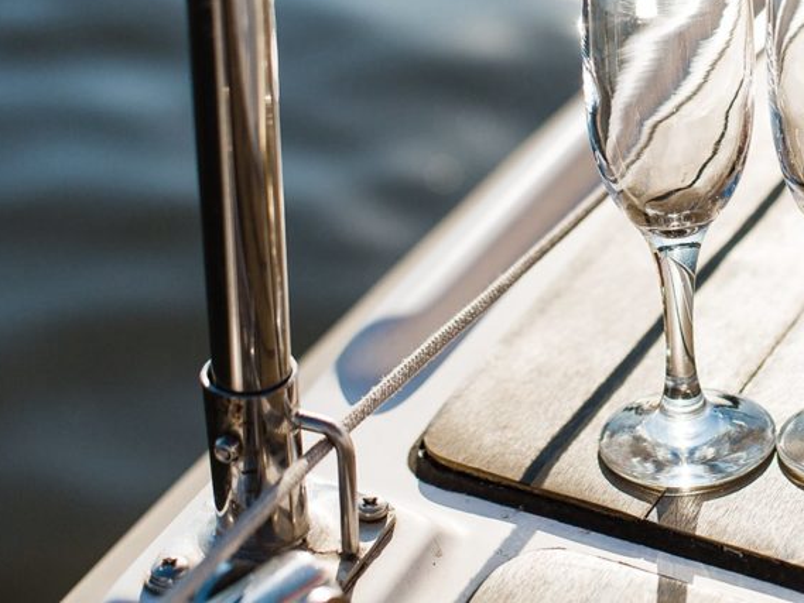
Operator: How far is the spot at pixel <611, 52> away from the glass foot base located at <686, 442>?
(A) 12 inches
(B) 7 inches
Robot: (B) 7 inches
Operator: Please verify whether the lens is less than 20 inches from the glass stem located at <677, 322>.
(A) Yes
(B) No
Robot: (B) No
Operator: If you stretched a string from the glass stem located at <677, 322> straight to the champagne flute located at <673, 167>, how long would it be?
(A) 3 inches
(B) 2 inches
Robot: (A) 3 inches
